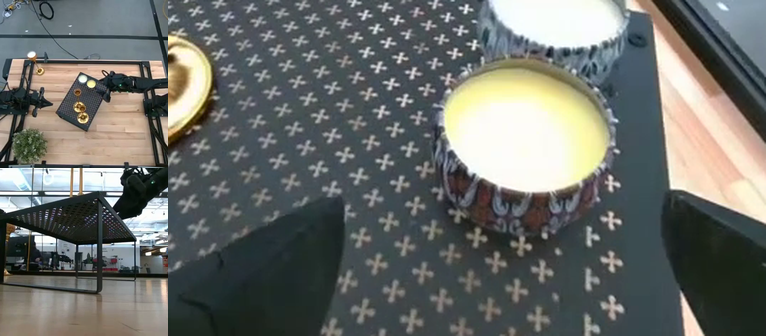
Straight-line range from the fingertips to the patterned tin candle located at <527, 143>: 4.2cm.
